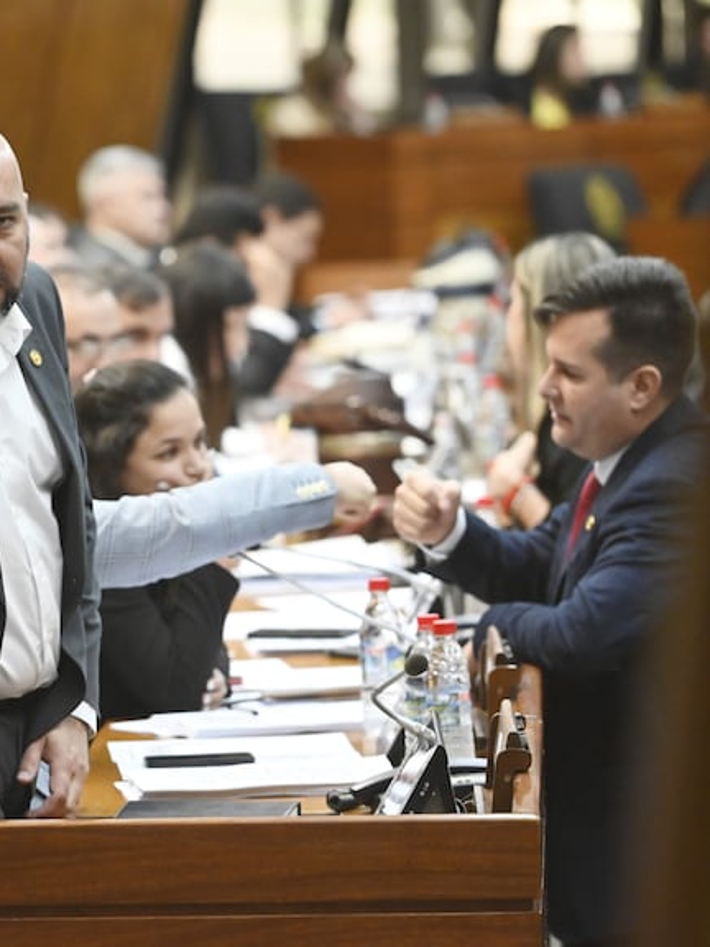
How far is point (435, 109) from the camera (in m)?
25.953
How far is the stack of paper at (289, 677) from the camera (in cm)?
679.3
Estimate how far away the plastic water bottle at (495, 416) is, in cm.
1093.7
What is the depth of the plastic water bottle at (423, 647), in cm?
565.6
